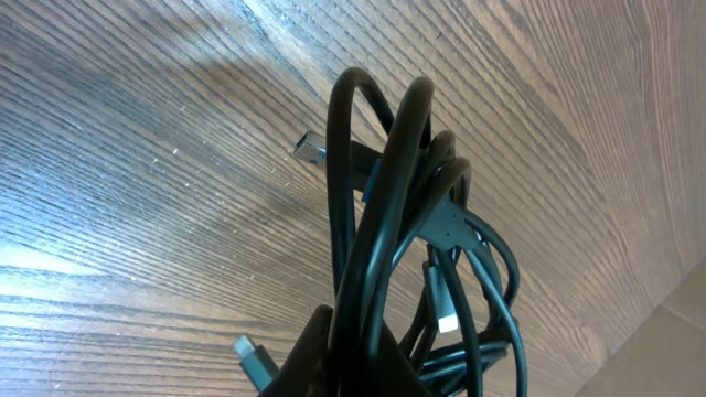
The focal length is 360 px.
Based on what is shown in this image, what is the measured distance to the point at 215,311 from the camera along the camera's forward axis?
0.239 metres

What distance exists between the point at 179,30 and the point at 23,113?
7.3 cm

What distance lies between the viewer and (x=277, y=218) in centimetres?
22.9

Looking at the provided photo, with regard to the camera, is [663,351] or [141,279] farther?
[663,351]

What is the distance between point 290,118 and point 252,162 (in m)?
0.033

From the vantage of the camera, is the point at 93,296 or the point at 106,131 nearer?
the point at 106,131

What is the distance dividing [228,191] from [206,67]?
6.8 cm

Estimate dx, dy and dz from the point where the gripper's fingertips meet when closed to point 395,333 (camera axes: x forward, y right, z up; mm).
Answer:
(250, 41, -96)

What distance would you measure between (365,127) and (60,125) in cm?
15.5

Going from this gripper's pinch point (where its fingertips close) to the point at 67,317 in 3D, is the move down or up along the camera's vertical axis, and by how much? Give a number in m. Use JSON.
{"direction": "down", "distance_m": 0.032}

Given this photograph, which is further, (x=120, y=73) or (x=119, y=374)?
(x=119, y=374)

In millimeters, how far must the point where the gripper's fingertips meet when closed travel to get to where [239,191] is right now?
136

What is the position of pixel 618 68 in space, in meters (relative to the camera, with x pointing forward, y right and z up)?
(0.318, 0.237, 0.117)

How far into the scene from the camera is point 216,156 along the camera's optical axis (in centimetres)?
19.4

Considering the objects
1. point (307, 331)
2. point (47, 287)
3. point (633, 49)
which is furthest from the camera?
point (633, 49)

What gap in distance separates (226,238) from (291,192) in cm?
4.9

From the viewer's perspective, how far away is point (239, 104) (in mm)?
187

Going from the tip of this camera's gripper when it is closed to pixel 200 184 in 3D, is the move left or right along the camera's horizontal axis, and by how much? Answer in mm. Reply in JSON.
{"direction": "left", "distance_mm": 84}

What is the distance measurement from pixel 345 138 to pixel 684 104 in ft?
1.624

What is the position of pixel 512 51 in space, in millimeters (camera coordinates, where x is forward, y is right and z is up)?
(254, 113, 105)

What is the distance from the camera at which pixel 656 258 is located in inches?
23.43

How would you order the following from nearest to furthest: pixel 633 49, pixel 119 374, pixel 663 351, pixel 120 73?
pixel 120 73 → pixel 119 374 → pixel 633 49 → pixel 663 351

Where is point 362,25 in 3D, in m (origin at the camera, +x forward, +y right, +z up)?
(0.198, 0.004, 0.096)

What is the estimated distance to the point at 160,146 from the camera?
17.9cm

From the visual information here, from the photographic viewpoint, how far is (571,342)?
0.587 metres

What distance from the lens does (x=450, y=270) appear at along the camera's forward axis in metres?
0.147

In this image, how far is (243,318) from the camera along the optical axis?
0.827 ft
